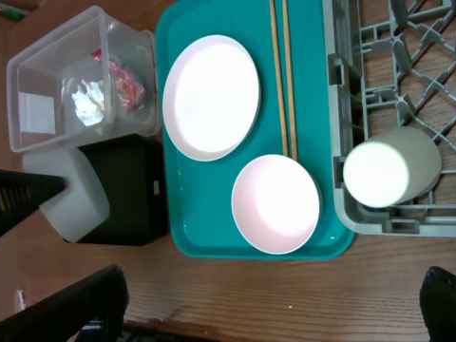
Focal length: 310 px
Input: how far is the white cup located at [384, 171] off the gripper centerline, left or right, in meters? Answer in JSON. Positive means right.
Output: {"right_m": 0.090}
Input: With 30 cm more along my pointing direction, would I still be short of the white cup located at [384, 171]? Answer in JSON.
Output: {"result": false}
